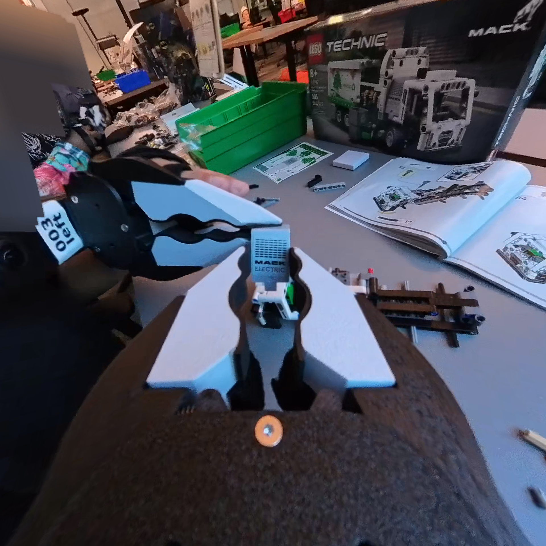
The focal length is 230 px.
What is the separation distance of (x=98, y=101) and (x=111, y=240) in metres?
1.23

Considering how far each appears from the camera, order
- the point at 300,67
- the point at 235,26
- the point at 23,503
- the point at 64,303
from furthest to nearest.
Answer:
1. the point at 300,67
2. the point at 235,26
3. the point at 64,303
4. the point at 23,503

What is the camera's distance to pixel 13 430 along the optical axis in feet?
0.55

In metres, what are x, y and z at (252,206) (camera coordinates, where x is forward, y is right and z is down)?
(0.146, -0.013, -0.043)

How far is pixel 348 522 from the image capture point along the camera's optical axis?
0.126 ft

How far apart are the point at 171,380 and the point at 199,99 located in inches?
62.18

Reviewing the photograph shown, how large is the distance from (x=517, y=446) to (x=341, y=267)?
0.20 meters

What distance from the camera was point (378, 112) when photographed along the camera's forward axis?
0.41 m

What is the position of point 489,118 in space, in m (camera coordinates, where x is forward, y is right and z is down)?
(0.301, 0.284, -0.203)

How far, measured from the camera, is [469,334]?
212mm

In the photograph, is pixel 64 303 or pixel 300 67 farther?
pixel 300 67

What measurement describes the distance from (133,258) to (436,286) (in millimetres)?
297

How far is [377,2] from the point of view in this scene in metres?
1.10

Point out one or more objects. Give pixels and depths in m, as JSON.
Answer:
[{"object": "grey table", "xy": [310, 224], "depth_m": 0.365}, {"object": "sticker sheet", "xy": [292, 162], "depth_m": 0.514}, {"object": "grey grille panel", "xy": [270, 254], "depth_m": 0.143}, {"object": "green bin", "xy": [245, 130], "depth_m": 0.506}, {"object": "open instruction booklet", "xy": [443, 212], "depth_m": 0.279}]

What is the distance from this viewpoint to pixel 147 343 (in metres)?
0.07

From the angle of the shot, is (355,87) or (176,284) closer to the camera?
(176,284)

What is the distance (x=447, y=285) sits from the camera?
0.811 ft

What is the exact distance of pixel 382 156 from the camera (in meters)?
0.44
